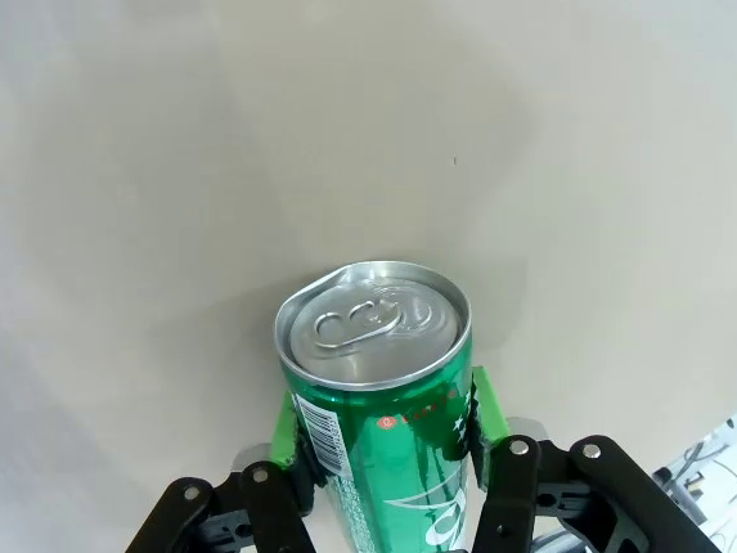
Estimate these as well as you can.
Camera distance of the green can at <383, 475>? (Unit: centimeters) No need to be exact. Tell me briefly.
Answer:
The green can at <383, 475> lies at roughly 12 centimeters from the camera.
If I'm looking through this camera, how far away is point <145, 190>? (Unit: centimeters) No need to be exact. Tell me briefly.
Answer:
The depth of point <145, 190> is 11 centimeters.
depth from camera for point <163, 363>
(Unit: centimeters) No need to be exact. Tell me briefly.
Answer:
The z-distance from the camera to point <163, 363> is 14 centimeters.
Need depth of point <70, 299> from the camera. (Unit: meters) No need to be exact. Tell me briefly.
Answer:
Point <70, 299> is at a depth of 0.12 meters.
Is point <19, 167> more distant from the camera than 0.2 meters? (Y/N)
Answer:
N
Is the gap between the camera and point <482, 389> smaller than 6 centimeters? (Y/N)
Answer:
N
